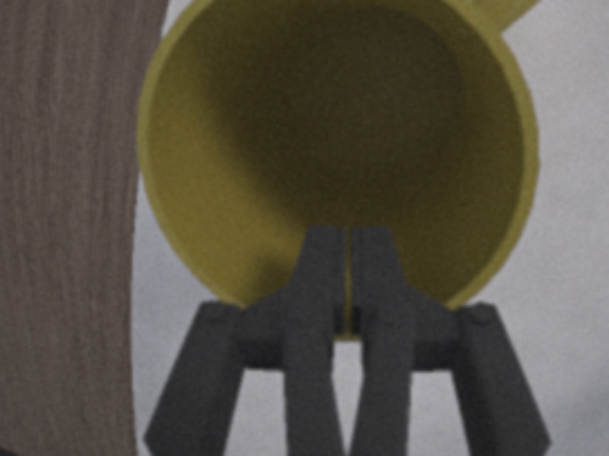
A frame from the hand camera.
**Going by depth from the camera, is the spot at pixel (x=52, y=156) the nearer one relative to the mug at (x=344, y=120)?**
Nope.

**how far the mug at (x=344, y=120) from the spot at pixel (x=37, y=308)
Roughly is fine.**
67 inches.

**Does the spot at pixel (x=126, y=25) sit beyond the 80 inches mark from the camera?**
Nope.

**Please report the distance between the lens and the spot at pixel (x=102, y=270). Roughly is fine.**
49 inches.

**What distance separates the spot at pixel (x=37, y=308) from the camera? Roughly is fine.**
57 inches.

**Find the difference in distance from the camera, the spot at pixel (x=66, y=454) versus the spot at pixel (x=14, y=77). Roughly is fine.**
38 inches.

